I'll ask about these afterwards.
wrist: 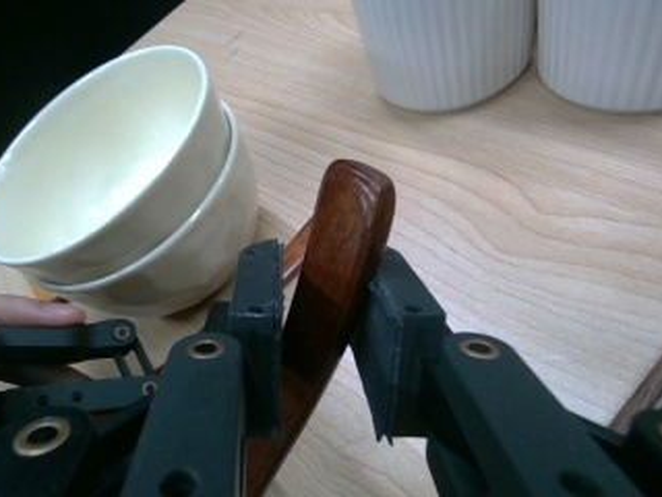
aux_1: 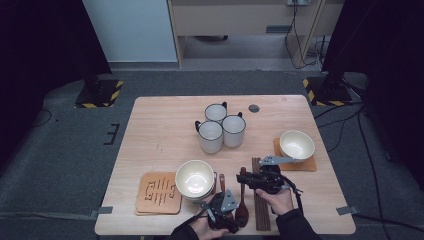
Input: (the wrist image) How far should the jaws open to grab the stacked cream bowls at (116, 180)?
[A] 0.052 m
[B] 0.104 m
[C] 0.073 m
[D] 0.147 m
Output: [B] 0.104 m
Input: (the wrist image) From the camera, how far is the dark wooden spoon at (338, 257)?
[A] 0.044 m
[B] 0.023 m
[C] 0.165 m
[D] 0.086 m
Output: [D] 0.086 m
